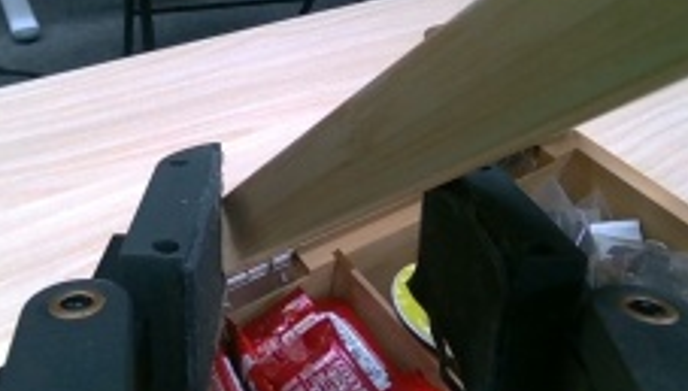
Where along the depth axis is the surface at <134, 80>, counting from the camera? Tell me briefly. Roughly 0.437 m.
In this picture, how far from the camera is the surface at <280, 98>? Tell me briefly. Estimated at 0.444 m.
Judging from the image, how far is the surface at <74, 16> from the surface at <143, 134>? Tell me briefly. Around 1.520 m, point to point.
Tell which is farther away: the surface at <146, 7> or the surface at <686, 186>. Tell me briefly. The surface at <146, 7>.
